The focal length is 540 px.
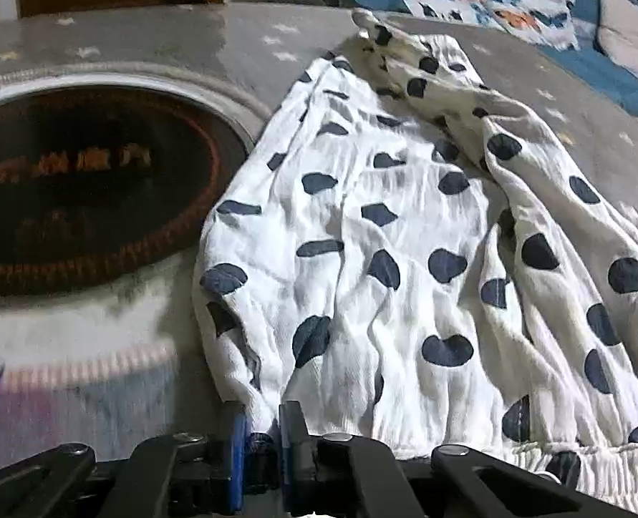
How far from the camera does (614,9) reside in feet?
7.587

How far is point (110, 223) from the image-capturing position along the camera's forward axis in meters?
0.252

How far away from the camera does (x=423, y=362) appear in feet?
0.615

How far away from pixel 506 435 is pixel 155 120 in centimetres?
28.8

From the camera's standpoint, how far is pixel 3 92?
13.65 inches

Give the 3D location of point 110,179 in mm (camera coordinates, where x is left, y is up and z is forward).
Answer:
(116, 45, 280)

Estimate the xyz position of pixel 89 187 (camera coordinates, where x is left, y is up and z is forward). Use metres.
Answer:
(0.125, 0.041, 0.273)

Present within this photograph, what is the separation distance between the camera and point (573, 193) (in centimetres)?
27.6

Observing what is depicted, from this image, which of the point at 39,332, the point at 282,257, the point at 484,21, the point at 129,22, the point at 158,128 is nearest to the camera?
the point at 39,332

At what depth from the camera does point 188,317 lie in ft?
0.703

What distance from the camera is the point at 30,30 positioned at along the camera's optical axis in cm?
45.6

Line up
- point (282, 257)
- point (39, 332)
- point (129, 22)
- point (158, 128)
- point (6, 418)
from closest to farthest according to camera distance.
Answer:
1. point (6, 418)
2. point (39, 332)
3. point (282, 257)
4. point (158, 128)
5. point (129, 22)

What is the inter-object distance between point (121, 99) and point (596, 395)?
35.0 cm

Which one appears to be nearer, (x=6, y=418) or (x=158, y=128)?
(x=6, y=418)

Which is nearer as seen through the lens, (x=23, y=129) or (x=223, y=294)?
(x=223, y=294)

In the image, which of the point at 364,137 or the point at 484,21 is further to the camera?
the point at 484,21

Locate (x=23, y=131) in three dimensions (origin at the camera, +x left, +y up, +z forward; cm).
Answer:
(19.4, 8.8, 30.9)

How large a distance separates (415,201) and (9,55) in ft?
1.258

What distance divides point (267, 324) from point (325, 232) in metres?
0.068

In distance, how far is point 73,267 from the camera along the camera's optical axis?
225 mm

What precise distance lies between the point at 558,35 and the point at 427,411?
2.562m

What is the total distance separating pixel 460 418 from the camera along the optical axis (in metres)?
0.171

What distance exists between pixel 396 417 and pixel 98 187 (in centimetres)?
20.3
